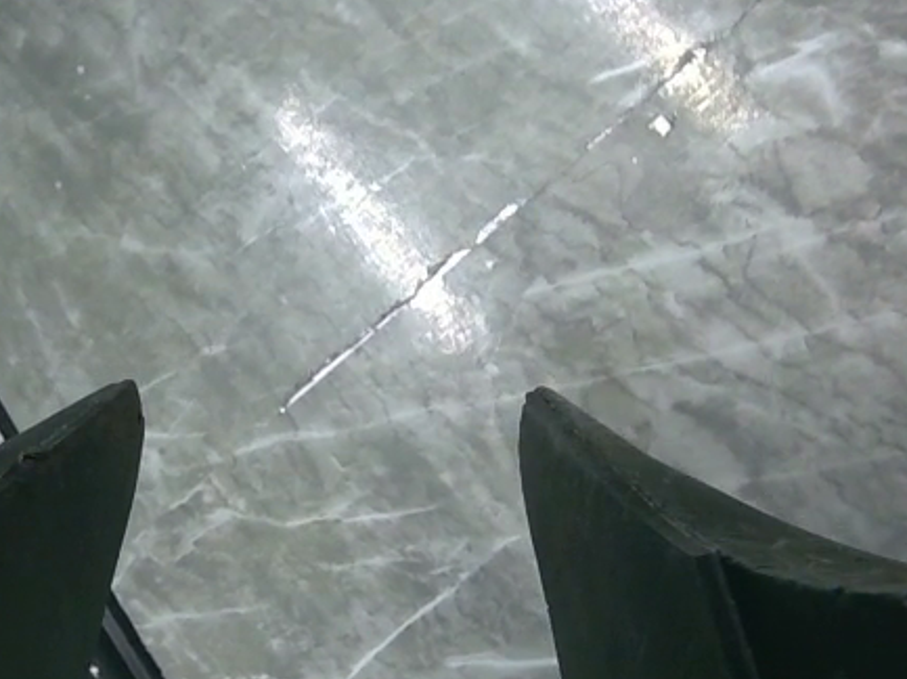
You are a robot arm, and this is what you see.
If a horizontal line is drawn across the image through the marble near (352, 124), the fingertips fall below it.
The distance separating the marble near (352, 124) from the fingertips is 0.137 m.
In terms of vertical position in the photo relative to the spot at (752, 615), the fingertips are further up.
